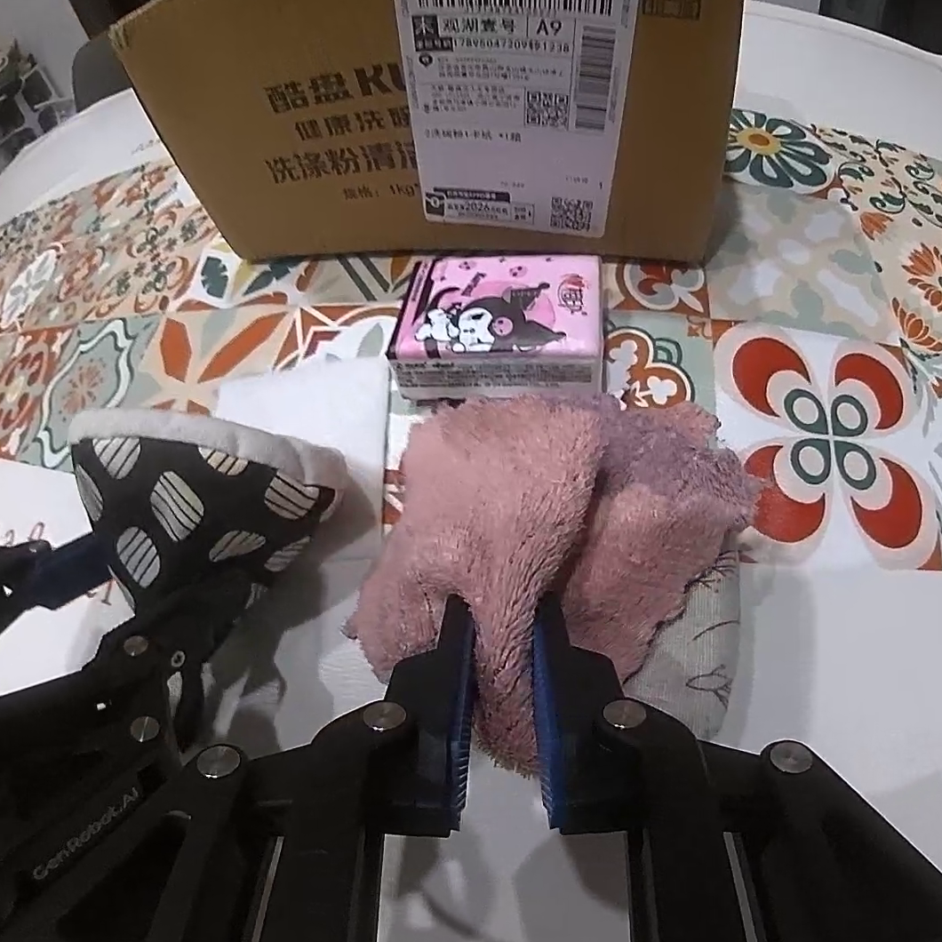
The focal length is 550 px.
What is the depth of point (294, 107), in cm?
15.9
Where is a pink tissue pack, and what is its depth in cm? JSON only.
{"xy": [483, 323], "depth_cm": 17.1}
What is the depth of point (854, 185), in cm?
22.8
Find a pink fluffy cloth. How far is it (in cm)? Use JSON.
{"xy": [602, 504], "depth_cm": 12.2}
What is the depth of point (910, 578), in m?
0.145
